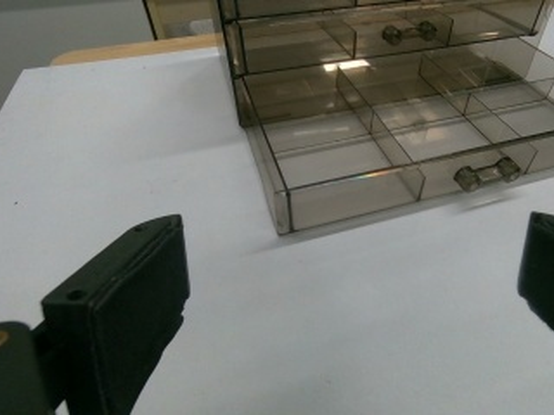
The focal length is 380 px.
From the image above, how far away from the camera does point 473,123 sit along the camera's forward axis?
0.253 meters

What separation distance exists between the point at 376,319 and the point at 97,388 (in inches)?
4.69

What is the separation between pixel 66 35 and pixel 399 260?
53.17 inches

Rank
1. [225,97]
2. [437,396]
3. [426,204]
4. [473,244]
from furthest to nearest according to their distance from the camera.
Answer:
1. [225,97]
2. [426,204]
3. [473,244]
4. [437,396]

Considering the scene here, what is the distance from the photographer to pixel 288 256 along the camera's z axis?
0.606ft

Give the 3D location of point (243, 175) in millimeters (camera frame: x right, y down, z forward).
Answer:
(-20, -19, 231)

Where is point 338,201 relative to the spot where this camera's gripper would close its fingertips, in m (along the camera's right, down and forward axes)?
(0.011, -0.011, 0.074)

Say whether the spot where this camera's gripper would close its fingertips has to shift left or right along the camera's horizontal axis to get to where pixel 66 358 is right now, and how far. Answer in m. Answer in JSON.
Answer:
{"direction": "left", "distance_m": 0.054}

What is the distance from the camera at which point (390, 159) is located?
230 millimetres

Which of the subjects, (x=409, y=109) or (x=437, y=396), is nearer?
(x=437, y=396)

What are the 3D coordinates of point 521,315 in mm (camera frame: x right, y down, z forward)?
(105, 46, 151)

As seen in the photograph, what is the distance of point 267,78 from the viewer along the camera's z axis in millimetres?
241

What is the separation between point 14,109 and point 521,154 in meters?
0.359

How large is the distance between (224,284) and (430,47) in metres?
0.208

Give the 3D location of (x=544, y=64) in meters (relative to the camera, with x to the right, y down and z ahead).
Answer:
(0.201, -0.108, 0.264)

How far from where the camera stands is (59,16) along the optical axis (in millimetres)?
1164

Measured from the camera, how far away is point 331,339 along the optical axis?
153 mm

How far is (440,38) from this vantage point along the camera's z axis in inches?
9.71

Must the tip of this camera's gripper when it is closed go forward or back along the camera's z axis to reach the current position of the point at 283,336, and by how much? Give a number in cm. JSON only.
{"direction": "forward", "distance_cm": 4.4}

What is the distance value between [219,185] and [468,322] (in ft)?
0.491

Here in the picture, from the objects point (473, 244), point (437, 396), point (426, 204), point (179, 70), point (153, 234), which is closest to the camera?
point (153, 234)

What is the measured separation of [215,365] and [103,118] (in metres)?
0.216

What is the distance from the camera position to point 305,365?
0.146m

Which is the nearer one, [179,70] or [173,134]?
[173,134]

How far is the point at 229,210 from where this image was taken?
0.211m

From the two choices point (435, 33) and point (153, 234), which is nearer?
point (153, 234)

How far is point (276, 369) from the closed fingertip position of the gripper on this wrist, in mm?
68
